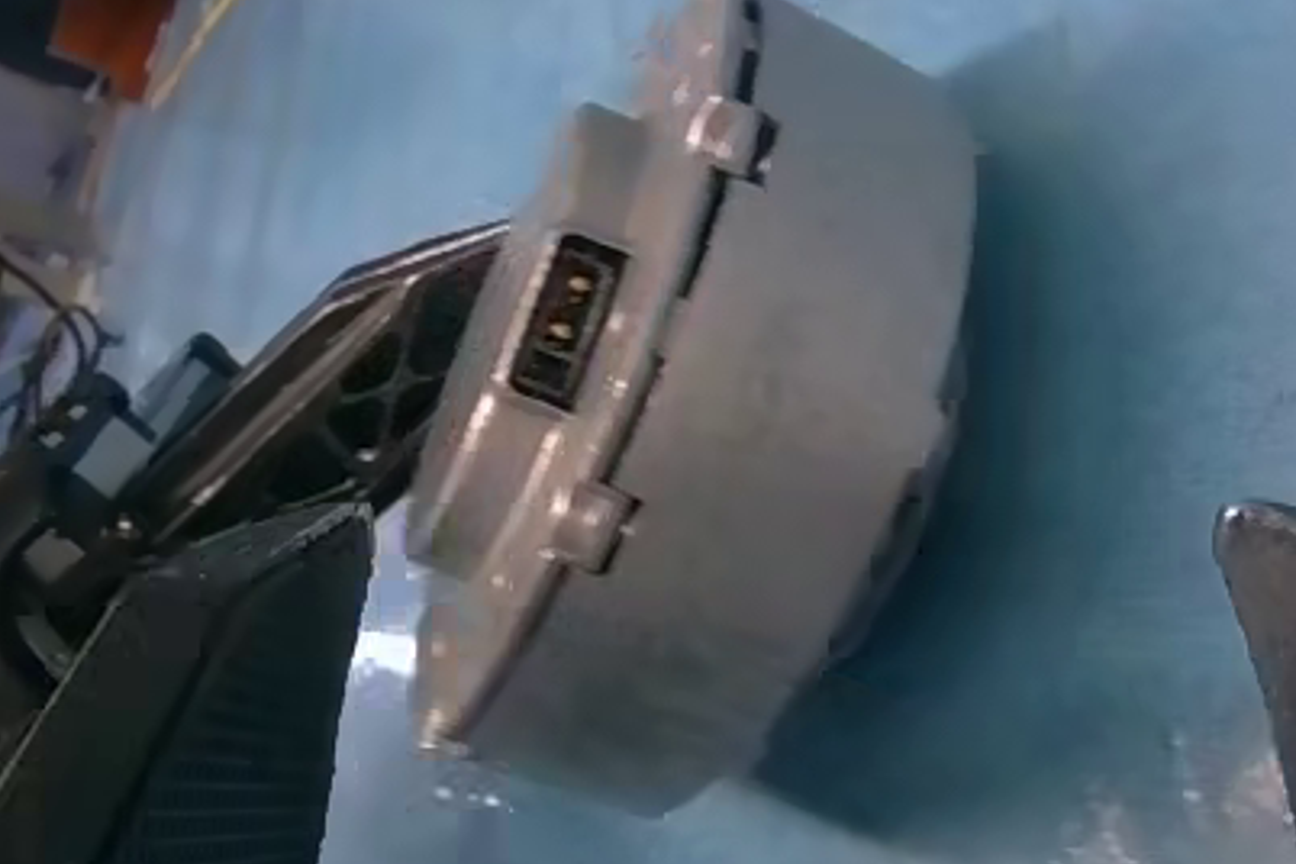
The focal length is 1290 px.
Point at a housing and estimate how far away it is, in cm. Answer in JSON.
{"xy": [710, 385], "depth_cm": 10.8}
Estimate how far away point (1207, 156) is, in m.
0.125
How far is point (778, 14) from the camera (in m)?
0.117
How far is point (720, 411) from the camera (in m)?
0.108
